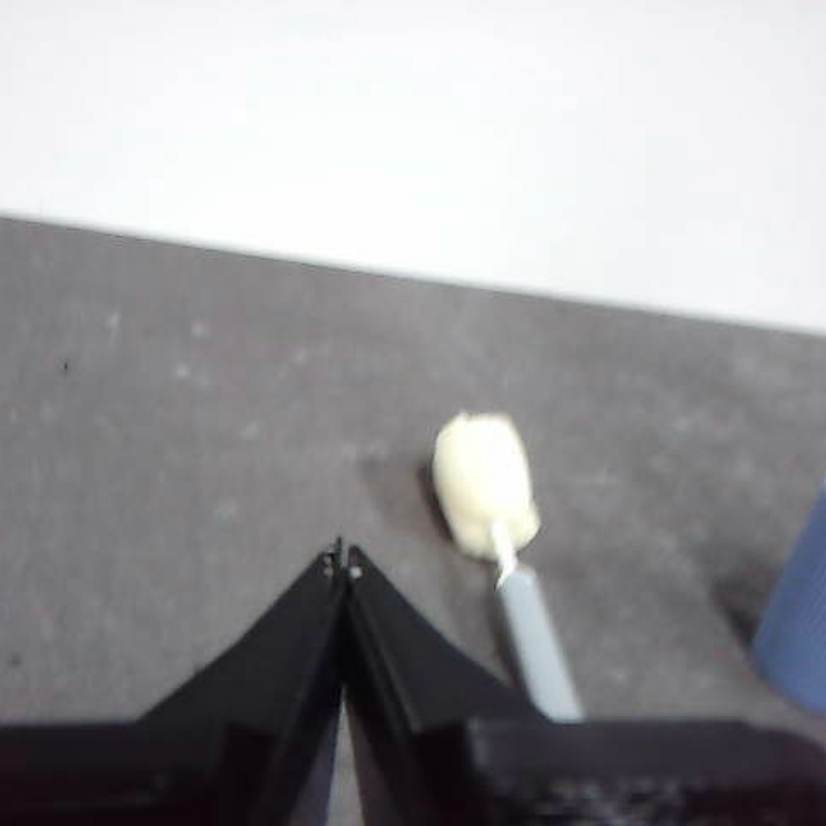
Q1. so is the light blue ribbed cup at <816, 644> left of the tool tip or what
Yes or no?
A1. No.

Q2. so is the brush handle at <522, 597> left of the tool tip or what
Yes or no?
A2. No.

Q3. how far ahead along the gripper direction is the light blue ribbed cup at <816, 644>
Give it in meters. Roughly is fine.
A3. 0.21 m.

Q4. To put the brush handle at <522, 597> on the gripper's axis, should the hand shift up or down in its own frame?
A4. Down.

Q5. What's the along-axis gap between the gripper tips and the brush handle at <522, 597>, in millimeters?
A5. 216 mm.

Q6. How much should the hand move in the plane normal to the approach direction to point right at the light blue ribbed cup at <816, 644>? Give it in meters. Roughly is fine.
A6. Right 0.24 m, down 0.17 m.

